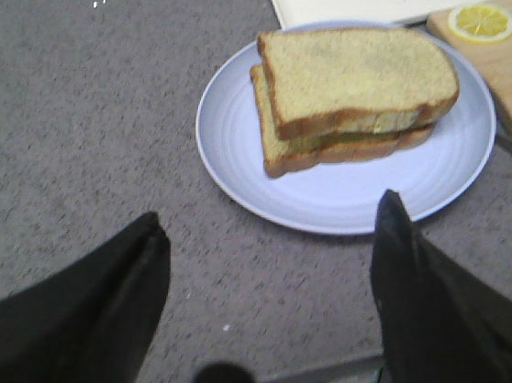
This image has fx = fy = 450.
Question: Measured side to side, is the slice at (372, 80) larger than 20 centimeters? Reply YES or NO.
Answer: NO

Question: Distance of the slice at (372, 80) from the lens? A rough figure will do. Reply in plain English.
Answer: Close to 33 centimeters.

Question: What is the depth value of the plate? A rough figure will do. Reply in plain English.
Answer: Close to 33 centimeters.

